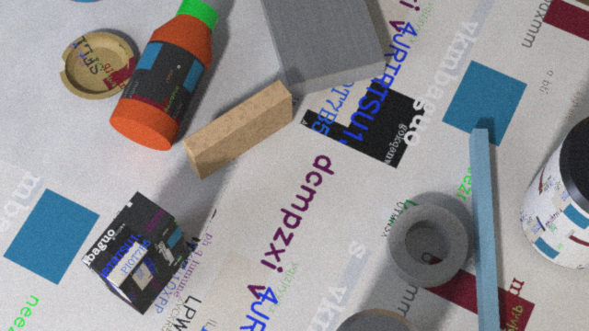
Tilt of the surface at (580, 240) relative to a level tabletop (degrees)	90 deg
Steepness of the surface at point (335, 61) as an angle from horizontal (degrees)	0 deg
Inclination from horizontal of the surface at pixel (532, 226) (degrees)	90 deg
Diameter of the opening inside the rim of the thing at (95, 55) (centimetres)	5 cm
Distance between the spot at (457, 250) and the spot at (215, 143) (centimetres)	18 cm
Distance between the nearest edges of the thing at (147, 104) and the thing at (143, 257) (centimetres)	6 cm
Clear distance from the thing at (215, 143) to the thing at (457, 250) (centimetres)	11 cm
